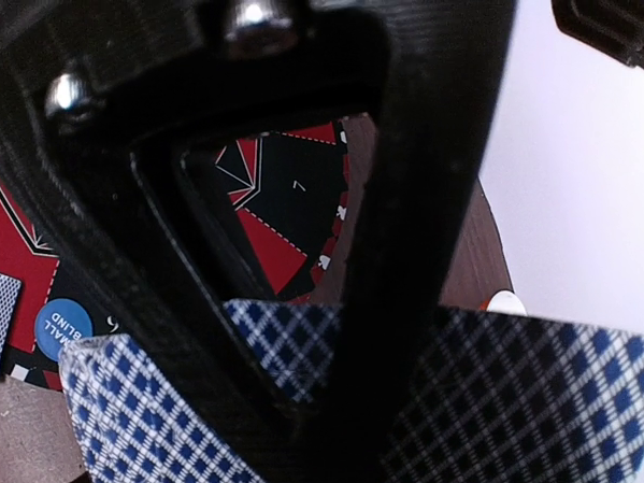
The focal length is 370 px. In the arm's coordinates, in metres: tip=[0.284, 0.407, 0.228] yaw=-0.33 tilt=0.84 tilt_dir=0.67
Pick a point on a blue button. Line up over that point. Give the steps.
Blue button: at (62, 322)
Spot straight below the gripper: (323, 451)
Error right in the picture ≈ -0.104 m
Error up in the picture ≈ 0.045 m
Picture right, in the arm's axes = (cos(yaw), sin(yaw)) = (cos(-0.33), sin(-0.33)) = (0.946, -0.324)
Picture up, in the arm's axes = (-sin(yaw), cos(yaw)) = (0.324, 0.946)
Move = error right × picture right + error up × picture up = -0.104 × (0.946, -0.324) + 0.045 × (0.324, 0.946) = (-0.084, 0.076) m
Target = tip + move = (0.284, 0.407) + (-0.084, 0.076) = (0.200, 0.483) m
Length of the move = √((-0.084)² + 0.076²) = 0.113 m
Lined up before moving (within 0.02 m)? 0.113 ≥ 0.02, so no
